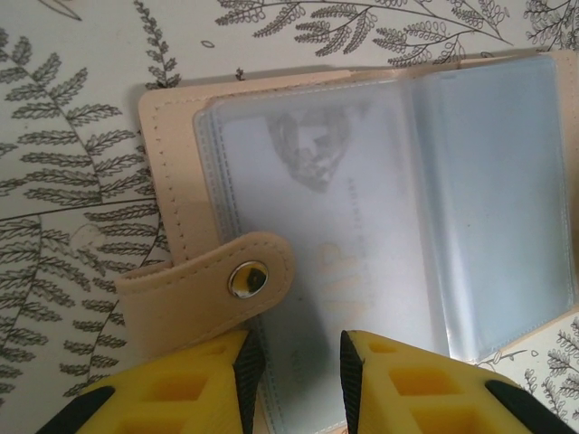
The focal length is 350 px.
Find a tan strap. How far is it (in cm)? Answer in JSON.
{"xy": [177, 306], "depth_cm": 7.9}
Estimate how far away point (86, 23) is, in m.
0.081
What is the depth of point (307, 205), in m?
0.096
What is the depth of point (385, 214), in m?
0.106
